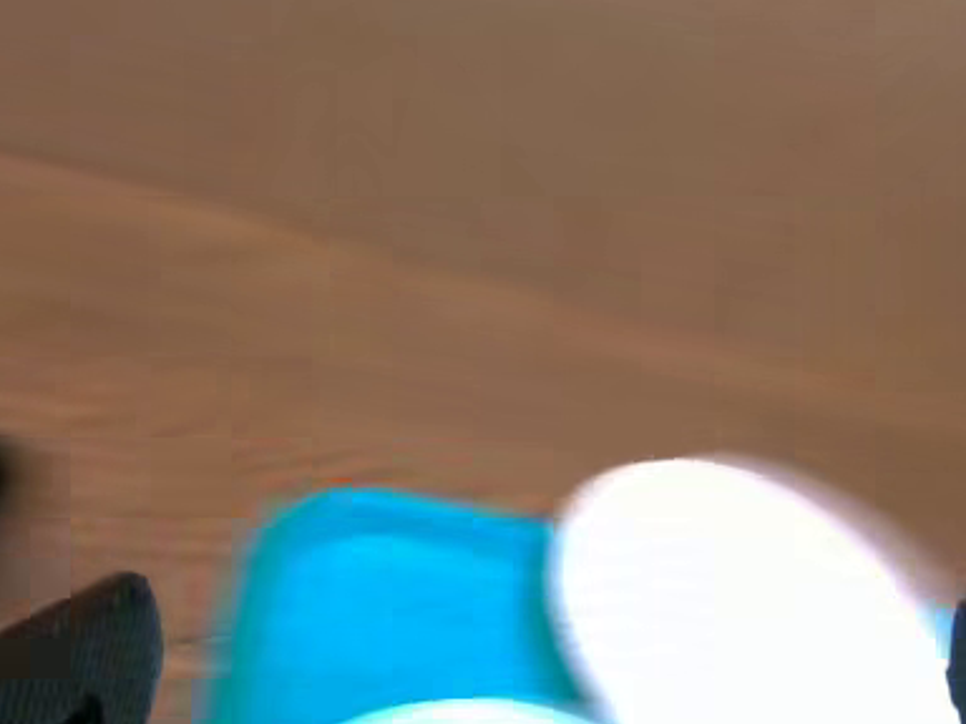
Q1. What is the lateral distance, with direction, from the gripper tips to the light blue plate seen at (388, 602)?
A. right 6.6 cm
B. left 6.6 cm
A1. B

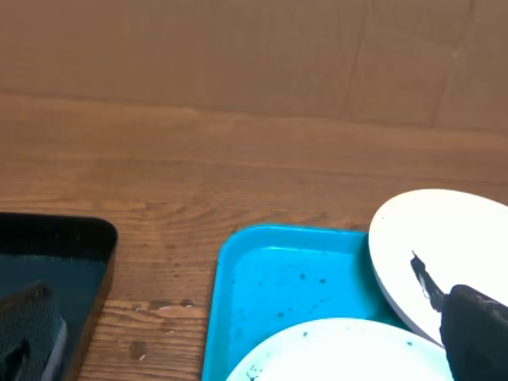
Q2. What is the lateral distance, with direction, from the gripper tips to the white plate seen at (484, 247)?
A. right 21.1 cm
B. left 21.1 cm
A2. A

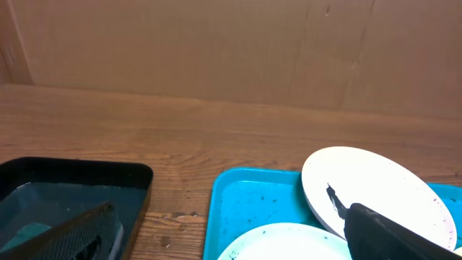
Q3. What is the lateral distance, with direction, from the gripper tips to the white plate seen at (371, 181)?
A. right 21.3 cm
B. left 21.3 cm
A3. A

